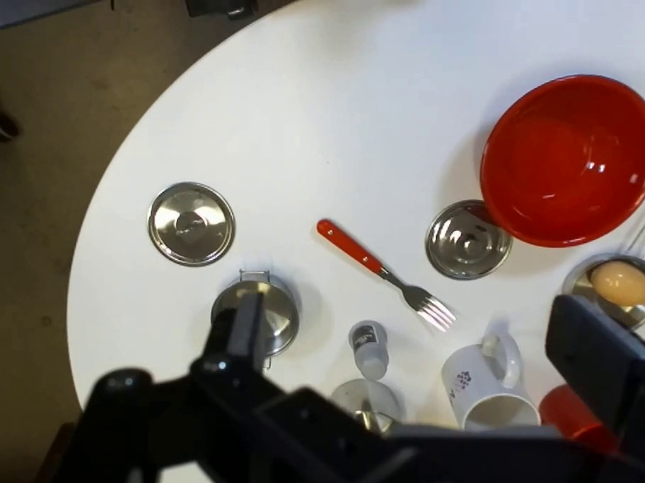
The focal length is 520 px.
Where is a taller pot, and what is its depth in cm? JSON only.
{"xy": [365, 397], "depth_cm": 62.2}
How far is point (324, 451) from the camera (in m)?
0.09
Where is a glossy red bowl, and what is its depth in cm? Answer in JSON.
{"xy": [571, 162], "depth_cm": 53.8}
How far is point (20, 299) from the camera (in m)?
1.60
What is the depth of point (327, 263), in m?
0.60
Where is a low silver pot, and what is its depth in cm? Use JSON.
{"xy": [281, 315], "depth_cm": 59.4}
